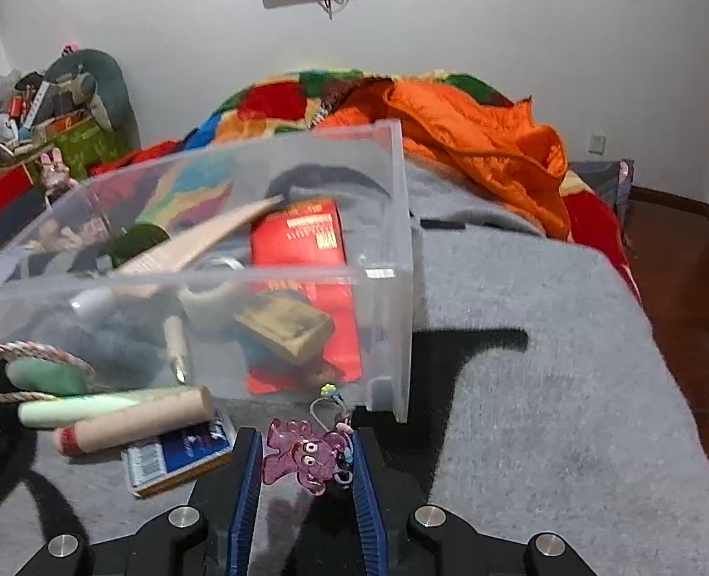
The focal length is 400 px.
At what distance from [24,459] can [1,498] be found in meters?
0.027

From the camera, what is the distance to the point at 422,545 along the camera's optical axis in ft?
0.223

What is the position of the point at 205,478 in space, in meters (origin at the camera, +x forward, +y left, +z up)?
(0.083, 0.035, -0.045)

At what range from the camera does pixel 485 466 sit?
0.138 meters

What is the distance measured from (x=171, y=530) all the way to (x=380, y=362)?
93 mm

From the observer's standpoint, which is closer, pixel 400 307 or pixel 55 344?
pixel 400 307

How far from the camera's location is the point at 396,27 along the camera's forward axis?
138.5 cm

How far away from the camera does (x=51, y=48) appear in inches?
51.66

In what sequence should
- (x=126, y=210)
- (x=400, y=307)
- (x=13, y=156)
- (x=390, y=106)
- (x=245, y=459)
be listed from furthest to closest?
(x=13, y=156)
(x=390, y=106)
(x=126, y=210)
(x=400, y=307)
(x=245, y=459)

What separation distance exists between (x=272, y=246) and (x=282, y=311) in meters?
0.107

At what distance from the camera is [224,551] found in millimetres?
62

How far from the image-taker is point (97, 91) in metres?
1.405

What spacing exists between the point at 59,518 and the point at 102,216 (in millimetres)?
250

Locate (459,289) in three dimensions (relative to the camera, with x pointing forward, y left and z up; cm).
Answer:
(21.1, -5.7, 0.0)

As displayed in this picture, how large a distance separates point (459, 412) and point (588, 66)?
1.878 m

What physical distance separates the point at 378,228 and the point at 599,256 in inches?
6.63

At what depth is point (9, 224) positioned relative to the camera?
887 mm

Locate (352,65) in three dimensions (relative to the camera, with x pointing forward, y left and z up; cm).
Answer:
(151.6, -2.3, 94.7)

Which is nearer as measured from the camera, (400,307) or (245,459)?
(245,459)

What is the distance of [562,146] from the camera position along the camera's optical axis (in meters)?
0.447

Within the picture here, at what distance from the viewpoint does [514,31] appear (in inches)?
51.96

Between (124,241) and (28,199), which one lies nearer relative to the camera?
(124,241)

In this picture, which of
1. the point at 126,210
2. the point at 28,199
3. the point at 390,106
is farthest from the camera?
the point at 28,199
